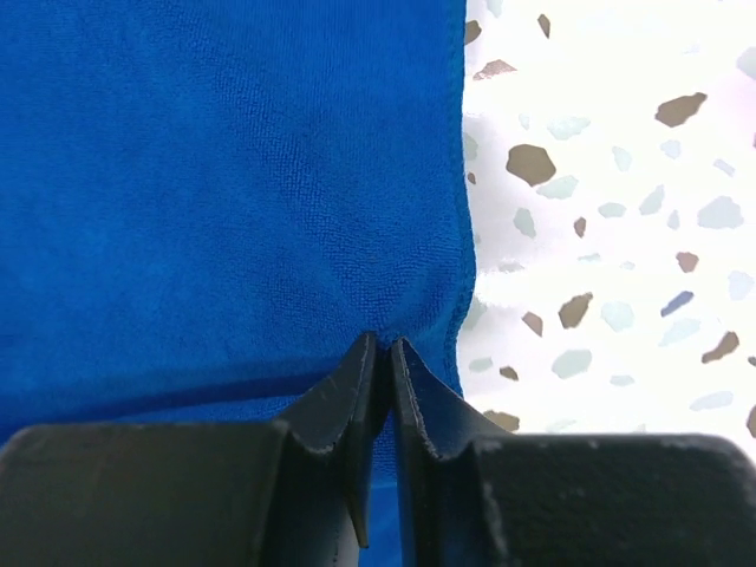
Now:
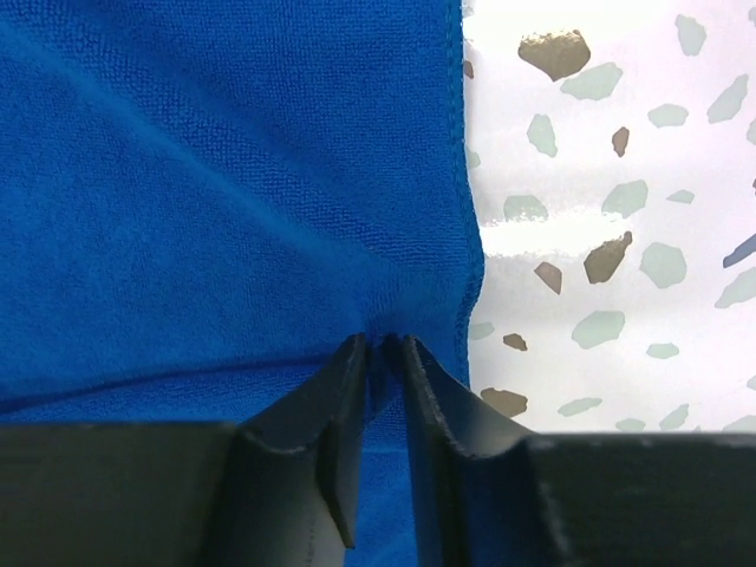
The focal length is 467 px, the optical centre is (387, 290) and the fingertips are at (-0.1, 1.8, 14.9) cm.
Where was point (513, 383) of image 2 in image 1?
[508, 406]
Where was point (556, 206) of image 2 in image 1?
[536, 272]
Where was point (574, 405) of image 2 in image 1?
[556, 425]
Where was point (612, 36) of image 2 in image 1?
[570, 159]
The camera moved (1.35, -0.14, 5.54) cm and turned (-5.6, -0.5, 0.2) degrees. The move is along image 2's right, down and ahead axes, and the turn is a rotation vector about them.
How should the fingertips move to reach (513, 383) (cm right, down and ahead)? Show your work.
Match in image 1: (508, 406)
Lens distortion: small
Without the rotation = (508, 406) rotated by (5.6, 0.5, -0.2) degrees = (510, 358)
Disparity in y = 358 - 383 = -25 px
Pixels from centre = 358 - 290 = 68 px
Depth = (focal length * move down - pixels from centre * move ahead) / disparity = (467 * (-0.14) - 68 * 5.54) / (-25) = (-65.38 - 376.72) / (-25) = -442.1 / (-25) = 17.7 cm
Right of the camera = (x - centre x) * depth / focal length = (513 - 387) * 17.7 / 467 = 4.8 cm
Down from the camera = (y - centre y) * depth / focal length = (383 - 290) * 17.7 / 467 = 3.5 cm
Offset = (right, down, depth) - fingertips = (4.8, 3.5, 17.7) - (-0.1, 1.8, 14.9) = (4.9, 1.7, 2.8) cm
Between the fingers? no
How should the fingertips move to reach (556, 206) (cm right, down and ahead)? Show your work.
Match in image 1: (536, 272)
Lens distortion: small, but the point shifts too little to triangulate reliably
Estimated depth ~ 15.3 cm
Right of the camera = (x - centre x) * depth / focal length = (556 - 387) * 15.3 / 467 = 5.5 cm
Down from the camera = (y - centre y) * depth / focal length = (206 - 290) * 15.3 / 467 = -2.8 cm
Offset = (right, down, depth) - fingertips = (5.5, -2.8, 15.3) - (-0.1, 1.8, 14.9) = (5.6, -4.6, 0.4) cm
Between the fingers? no
